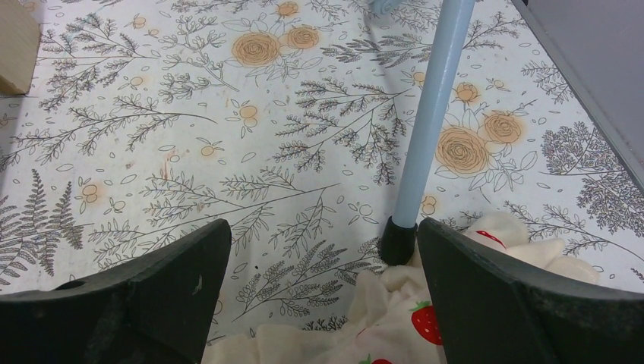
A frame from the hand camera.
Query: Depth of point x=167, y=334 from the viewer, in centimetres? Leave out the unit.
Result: 9.2
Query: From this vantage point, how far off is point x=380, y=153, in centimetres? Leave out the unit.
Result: 23.1
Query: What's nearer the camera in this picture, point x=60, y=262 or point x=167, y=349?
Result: point x=167, y=349
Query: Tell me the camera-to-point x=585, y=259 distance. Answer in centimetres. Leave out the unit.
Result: 20.2
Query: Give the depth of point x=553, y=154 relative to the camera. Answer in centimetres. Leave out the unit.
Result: 23.5
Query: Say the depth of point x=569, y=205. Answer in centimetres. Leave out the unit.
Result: 21.8
